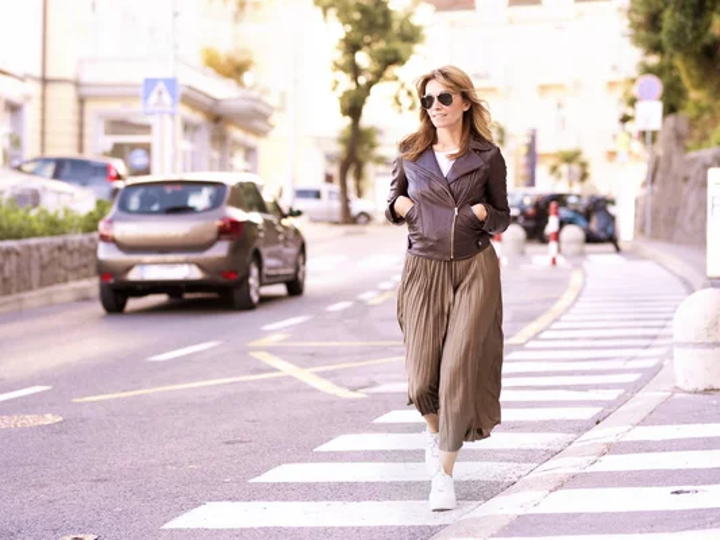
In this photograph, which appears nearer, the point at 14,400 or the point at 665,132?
the point at 14,400

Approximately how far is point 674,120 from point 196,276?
25.3m

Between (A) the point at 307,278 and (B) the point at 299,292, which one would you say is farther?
(A) the point at 307,278

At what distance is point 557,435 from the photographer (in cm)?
857

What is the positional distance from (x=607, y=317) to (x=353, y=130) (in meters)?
48.0

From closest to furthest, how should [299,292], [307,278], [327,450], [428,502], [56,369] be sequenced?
[428,502] → [327,450] → [56,369] → [299,292] → [307,278]

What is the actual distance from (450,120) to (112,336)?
9.37 m

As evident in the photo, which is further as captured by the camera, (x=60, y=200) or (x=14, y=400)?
(x=60, y=200)

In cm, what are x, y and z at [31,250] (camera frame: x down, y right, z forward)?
(-24, -402, 2014)

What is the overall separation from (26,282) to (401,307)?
46.2 feet

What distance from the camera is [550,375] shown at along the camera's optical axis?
11.5 metres

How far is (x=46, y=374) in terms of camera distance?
12.2 metres

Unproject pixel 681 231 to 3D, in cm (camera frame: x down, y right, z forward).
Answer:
(-85, 707, 3630)

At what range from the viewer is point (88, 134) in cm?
4813

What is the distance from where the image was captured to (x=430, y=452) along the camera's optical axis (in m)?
6.67

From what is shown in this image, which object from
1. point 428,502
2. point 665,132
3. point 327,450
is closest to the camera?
point 428,502

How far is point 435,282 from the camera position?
6.56m

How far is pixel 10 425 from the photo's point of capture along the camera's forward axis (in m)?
9.40

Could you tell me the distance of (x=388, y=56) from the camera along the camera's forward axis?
64.2 meters

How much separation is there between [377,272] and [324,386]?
16595 millimetres

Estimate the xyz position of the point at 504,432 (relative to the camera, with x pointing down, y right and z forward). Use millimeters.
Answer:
(861, 764, 8720)

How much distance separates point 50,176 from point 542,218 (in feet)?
46.2

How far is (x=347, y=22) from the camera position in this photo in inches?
2552
